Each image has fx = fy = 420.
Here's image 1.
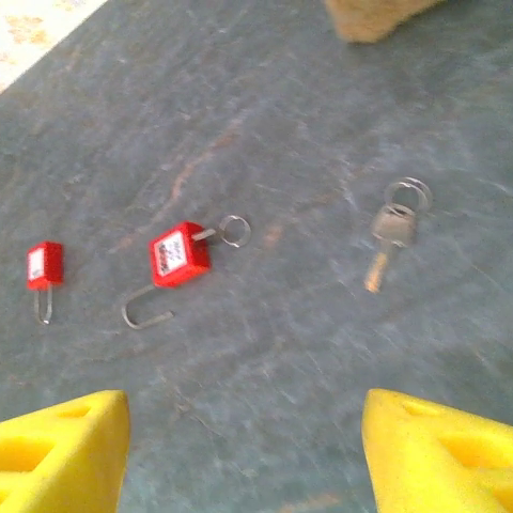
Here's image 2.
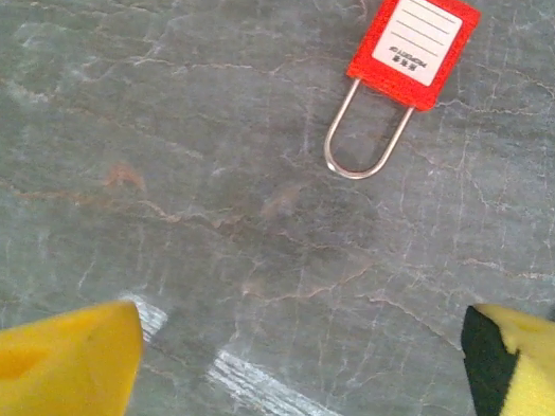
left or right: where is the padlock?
right
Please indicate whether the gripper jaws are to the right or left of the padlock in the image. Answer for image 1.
right
